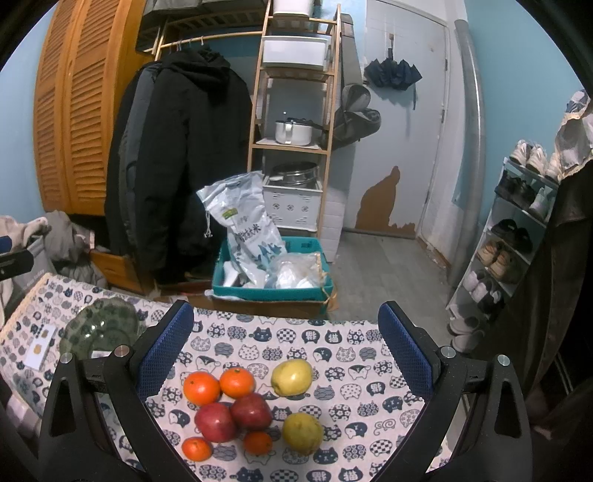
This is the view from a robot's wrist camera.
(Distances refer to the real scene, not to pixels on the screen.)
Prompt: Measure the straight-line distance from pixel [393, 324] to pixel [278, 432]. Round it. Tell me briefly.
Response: About 36 centimetres apart.

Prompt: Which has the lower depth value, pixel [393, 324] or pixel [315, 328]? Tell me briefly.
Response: pixel [393, 324]

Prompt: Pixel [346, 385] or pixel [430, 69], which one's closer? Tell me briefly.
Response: pixel [346, 385]

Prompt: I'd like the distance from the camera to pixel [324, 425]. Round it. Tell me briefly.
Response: Roughly 30 centimetres from the viewpoint.

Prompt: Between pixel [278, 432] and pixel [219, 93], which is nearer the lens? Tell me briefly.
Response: I'd say pixel [278, 432].

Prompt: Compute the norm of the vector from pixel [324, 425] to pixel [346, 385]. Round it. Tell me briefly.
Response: Close to 10 centimetres.

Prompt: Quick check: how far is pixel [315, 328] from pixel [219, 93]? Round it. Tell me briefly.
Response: Looks like 86 centimetres.

